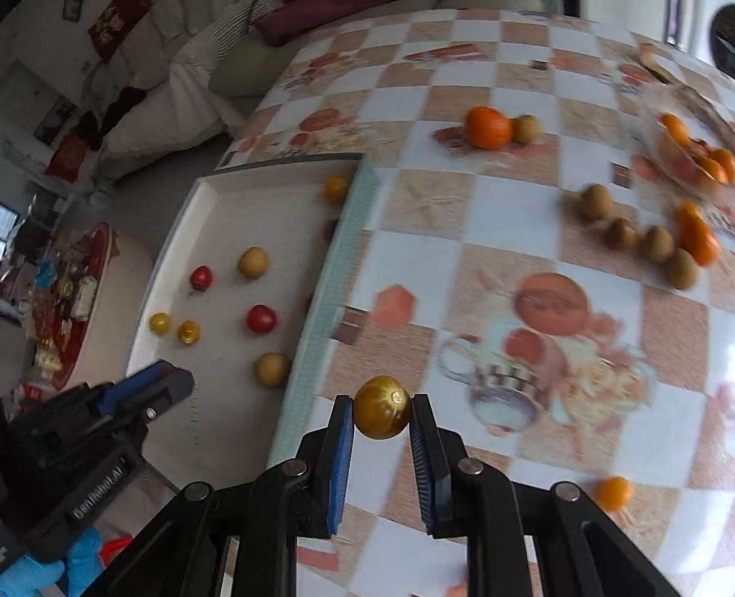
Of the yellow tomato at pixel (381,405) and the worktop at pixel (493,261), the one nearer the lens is the yellow tomato.
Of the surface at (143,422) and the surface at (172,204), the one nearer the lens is the surface at (143,422).
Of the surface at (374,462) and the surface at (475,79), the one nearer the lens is the surface at (374,462).
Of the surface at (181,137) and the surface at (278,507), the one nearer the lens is the surface at (278,507).
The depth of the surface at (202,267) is 27.2 cm.
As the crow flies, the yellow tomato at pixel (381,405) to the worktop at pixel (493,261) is 13.7 cm.
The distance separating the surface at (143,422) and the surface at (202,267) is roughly 17.2 cm.
